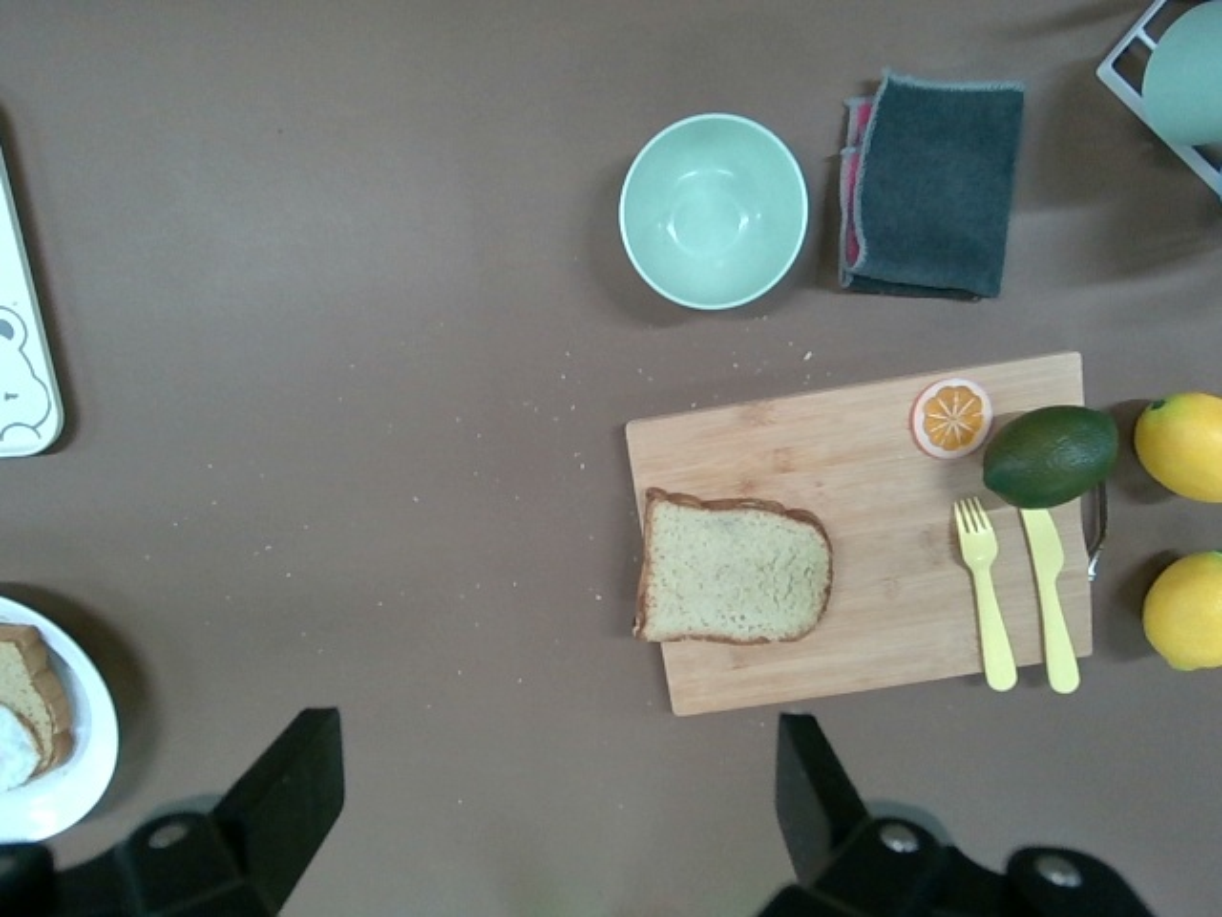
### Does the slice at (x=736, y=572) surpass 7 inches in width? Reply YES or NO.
NO

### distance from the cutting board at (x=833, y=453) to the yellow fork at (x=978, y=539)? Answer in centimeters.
roughly 12.4 centimeters

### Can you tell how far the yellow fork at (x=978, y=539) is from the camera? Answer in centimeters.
roughly 54.0 centimeters

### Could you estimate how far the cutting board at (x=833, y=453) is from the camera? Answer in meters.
roughly 0.541 meters

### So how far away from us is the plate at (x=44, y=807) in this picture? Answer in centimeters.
roughly 60.8 centimeters

